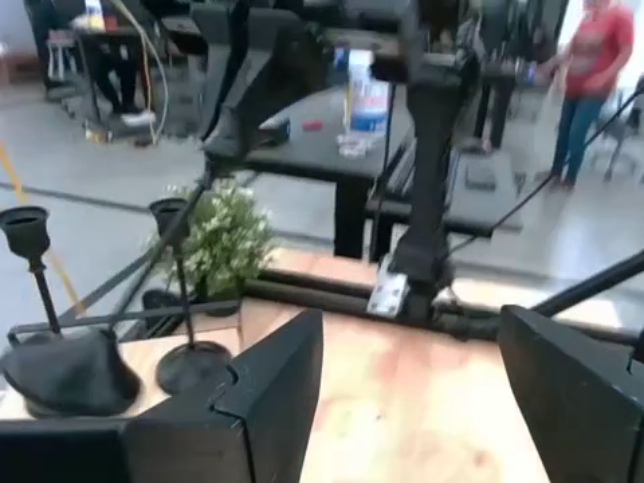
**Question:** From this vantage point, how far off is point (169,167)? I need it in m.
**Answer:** ~3.92 m

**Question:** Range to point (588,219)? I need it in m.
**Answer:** ~3.22 m

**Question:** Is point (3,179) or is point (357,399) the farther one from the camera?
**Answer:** point (3,179)

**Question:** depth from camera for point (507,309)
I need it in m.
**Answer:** ~0.10 m

